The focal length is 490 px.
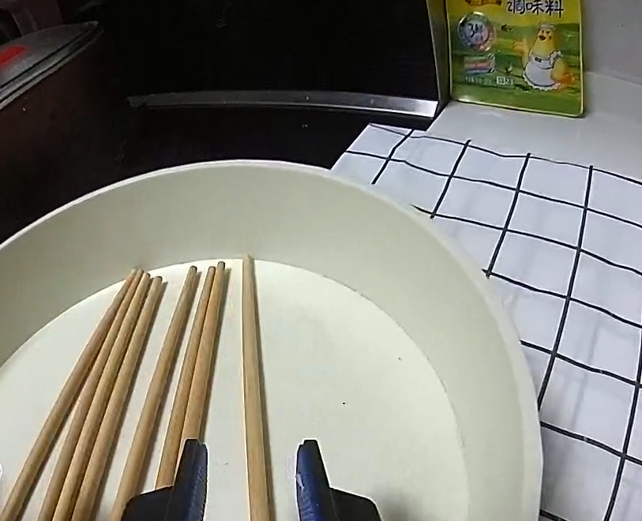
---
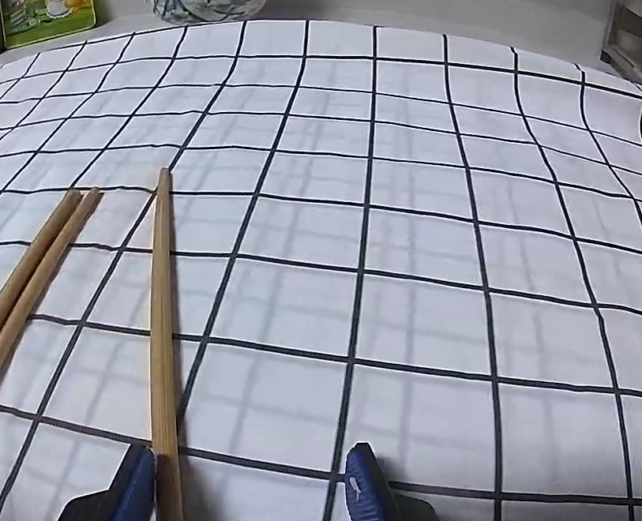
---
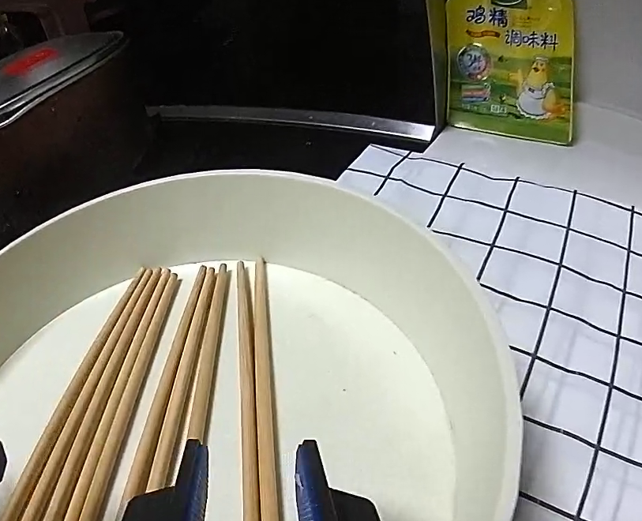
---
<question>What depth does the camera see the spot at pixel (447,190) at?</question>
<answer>35.4 cm.</answer>
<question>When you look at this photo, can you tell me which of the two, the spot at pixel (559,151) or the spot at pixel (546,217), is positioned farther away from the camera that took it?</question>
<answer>The spot at pixel (559,151).</answer>
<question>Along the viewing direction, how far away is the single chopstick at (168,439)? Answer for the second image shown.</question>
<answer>12.3 cm.</answer>
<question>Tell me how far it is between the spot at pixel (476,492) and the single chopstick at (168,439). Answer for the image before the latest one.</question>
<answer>8.8 cm.</answer>
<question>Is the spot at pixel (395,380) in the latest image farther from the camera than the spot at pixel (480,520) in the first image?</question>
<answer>Yes.</answer>
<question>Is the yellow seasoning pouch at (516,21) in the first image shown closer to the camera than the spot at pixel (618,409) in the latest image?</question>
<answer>No.</answer>
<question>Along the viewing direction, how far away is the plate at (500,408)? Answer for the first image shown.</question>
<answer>12.8 cm.</answer>
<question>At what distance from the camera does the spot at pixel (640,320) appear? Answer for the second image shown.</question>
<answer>16.4 cm.</answer>
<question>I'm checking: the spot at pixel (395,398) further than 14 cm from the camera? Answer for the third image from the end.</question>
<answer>Yes.</answer>
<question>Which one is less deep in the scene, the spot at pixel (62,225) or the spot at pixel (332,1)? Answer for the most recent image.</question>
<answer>The spot at pixel (62,225).</answer>
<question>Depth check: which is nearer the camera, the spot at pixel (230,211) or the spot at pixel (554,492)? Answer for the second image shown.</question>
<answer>The spot at pixel (554,492).</answer>
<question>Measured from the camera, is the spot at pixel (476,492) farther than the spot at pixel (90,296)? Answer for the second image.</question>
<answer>No.</answer>
